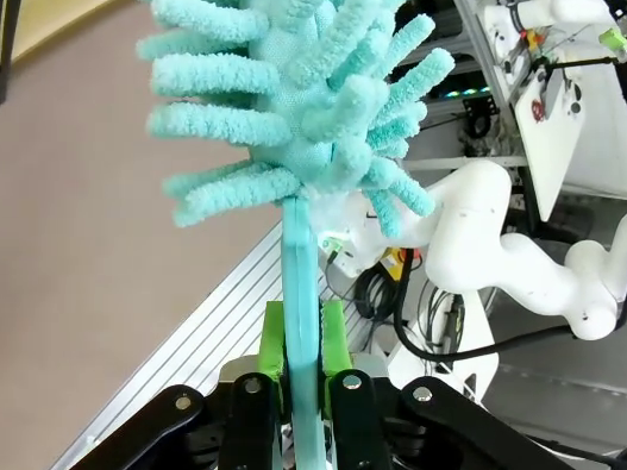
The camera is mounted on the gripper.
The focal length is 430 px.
Prompt: distance camera the spot at pixel (x=431, y=271)
Response: Approx. 70.3 centimeters.

Prompt: dist the spot at pixel (x=546, y=351) to the spot at pixel (x=418, y=340)?
Response: Approx. 212.3 centimeters.

Prompt: Which one is less deep in the scene, the spot at pixel (x=497, y=301) or the spot at pixel (x=192, y=411)?
Response: The spot at pixel (x=192, y=411).

Prompt: how about the spot at pixel (x=295, y=26), is it farther than 7 centimeters from the camera
Response: Yes.

Prompt: How far away from the viewer does the spot at pixel (x=603, y=230) sit?
Response: Approx. 299.0 centimeters.

Prompt: Along the viewing direction, how far away is the spot at pixel (x=418, y=340)?
Response: Approx. 107.9 centimeters.

